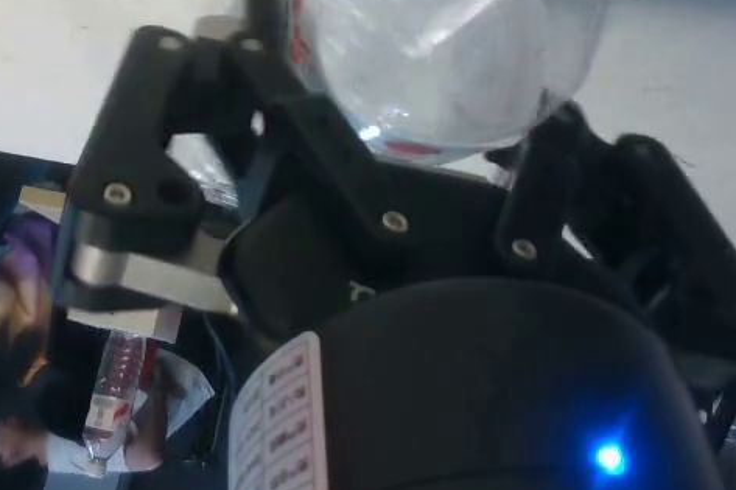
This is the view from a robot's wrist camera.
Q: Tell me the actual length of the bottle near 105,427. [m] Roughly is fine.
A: 0.2 metres
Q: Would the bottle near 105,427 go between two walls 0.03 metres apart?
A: No
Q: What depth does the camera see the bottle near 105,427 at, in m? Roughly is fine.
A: 1.5 metres
